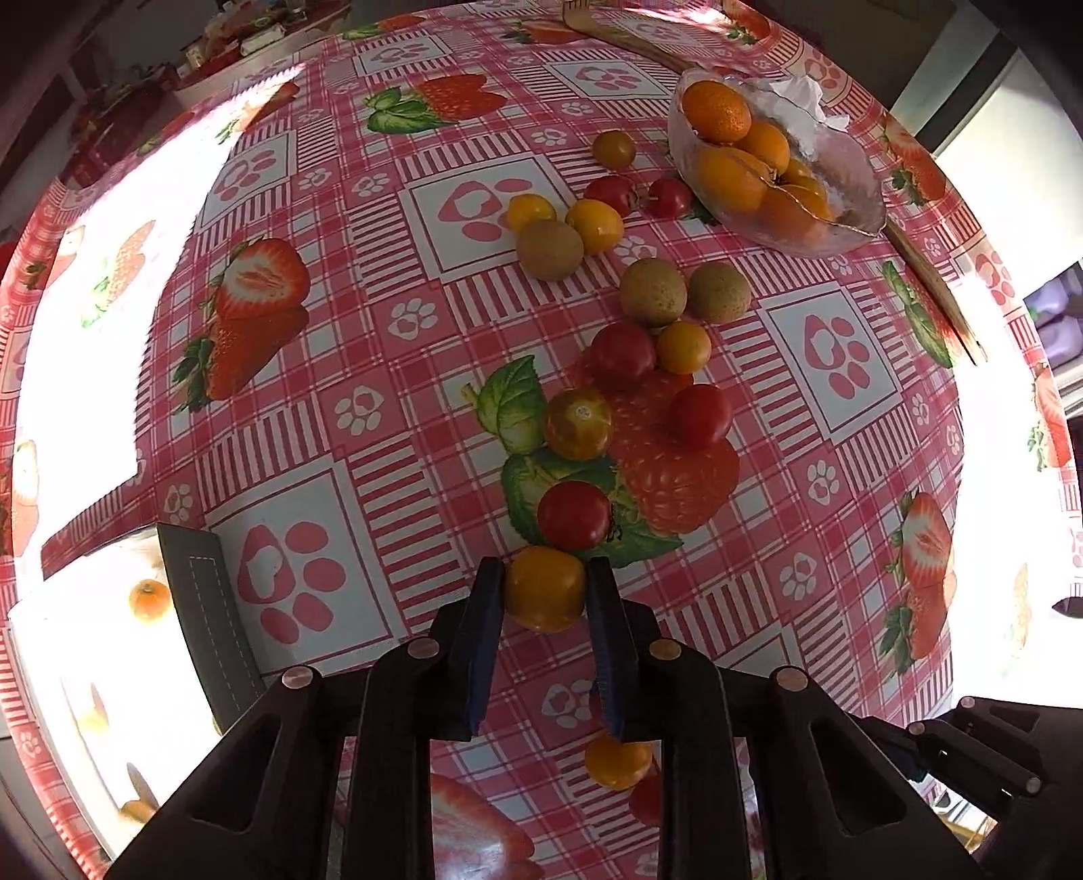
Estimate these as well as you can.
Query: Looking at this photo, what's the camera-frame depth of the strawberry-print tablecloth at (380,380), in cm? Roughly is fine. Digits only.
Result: 14
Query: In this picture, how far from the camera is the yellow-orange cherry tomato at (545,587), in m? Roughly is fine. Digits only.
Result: 0.11
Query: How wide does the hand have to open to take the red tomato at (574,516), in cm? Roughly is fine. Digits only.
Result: 2
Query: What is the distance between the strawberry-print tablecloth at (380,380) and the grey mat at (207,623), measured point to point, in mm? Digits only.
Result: 109
